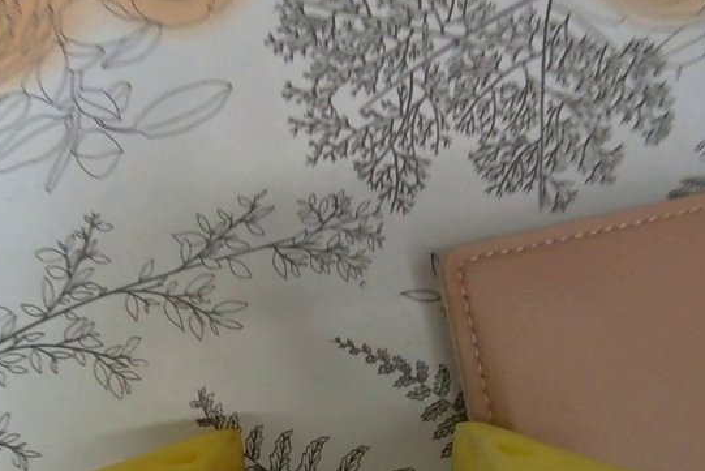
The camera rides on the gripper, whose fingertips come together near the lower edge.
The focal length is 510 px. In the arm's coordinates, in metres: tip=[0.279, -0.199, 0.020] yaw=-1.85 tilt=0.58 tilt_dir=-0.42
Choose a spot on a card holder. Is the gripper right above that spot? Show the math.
Card holder: at (602, 329)
Where the gripper would land: (346, 445)
Gap right in the image ≈ 0.050 m
Gap up in the image ≈ 0.022 m
Image right, in the arm's axes = (cos(yaw), sin(yaw)) = (cos(-1.85), sin(-1.85)) = (-0.276, -0.961)
Image up, in the arm's axes = (-sin(yaw), cos(yaw)) = (0.961, -0.276)
Move = gap right × image right + gap up × image up = 0.050 × (-0.276, -0.961) + 0.022 × (0.961, -0.276) = (0.007, -0.054) m
Target = tip + move = (0.279, -0.199) + (0.007, -0.054) = (0.286, -0.253) m
Length of the move = √(0.007² + (-0.054)²) = 0.054 m
Lined up (within 0.02 m)? 0.054 ≥ 0.02, so no
